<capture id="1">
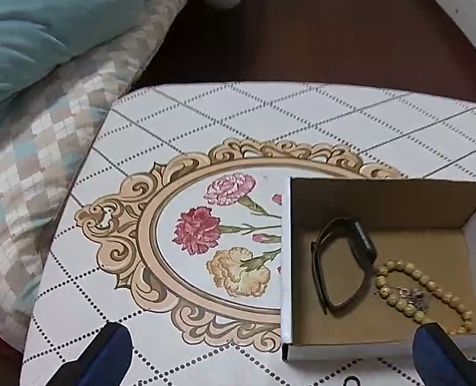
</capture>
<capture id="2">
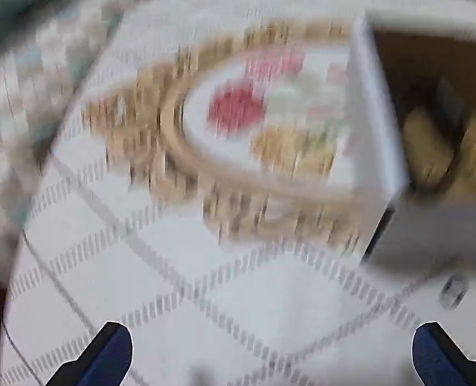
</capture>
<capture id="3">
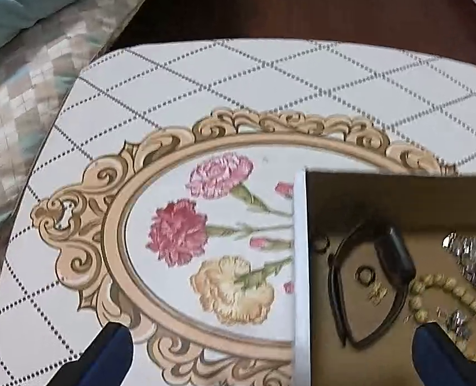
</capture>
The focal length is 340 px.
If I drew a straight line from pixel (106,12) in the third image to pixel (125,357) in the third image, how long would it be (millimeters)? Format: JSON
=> {"value_mm": 484}
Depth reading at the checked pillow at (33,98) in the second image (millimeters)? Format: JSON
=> {"value_mm": 294}
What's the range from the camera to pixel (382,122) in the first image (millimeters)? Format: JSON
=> {"value_mm": 368}
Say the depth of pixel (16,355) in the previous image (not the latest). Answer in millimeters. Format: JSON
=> {"value_mm": 185}
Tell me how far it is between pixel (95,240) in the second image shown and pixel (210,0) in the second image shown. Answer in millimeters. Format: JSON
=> {"value_mm": 284}
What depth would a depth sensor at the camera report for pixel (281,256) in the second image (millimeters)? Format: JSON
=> {"value_mm": 196}
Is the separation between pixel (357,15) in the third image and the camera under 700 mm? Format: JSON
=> {"value": false}
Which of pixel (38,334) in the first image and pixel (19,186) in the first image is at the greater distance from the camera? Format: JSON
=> {"value": "pixel (19,186) in the first image"}
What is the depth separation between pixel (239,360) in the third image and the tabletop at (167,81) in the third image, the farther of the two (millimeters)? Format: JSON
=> {"value_mm": 124}
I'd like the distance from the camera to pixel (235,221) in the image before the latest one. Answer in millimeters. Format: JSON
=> {"value_mm": 211}
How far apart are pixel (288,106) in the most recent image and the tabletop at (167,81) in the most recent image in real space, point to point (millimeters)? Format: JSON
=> {"value_mm": 120}
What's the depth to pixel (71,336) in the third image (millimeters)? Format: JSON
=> {"value_mm": 205}
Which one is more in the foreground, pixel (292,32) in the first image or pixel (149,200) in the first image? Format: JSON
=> {"value": "pixel (149,200) in the first image"}
